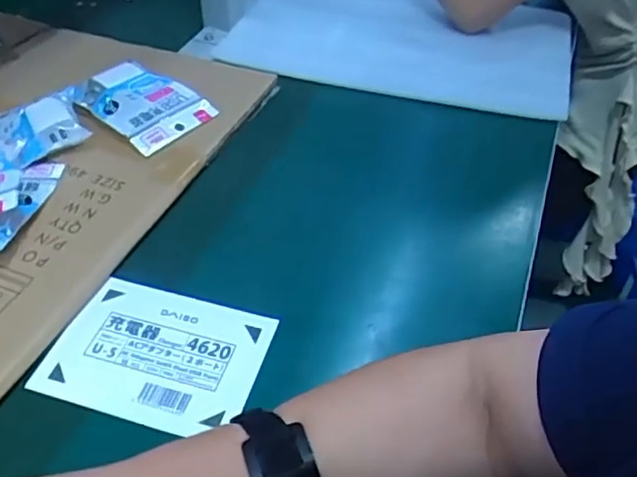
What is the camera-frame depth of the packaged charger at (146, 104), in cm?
64.6
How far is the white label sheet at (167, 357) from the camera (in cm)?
44.9
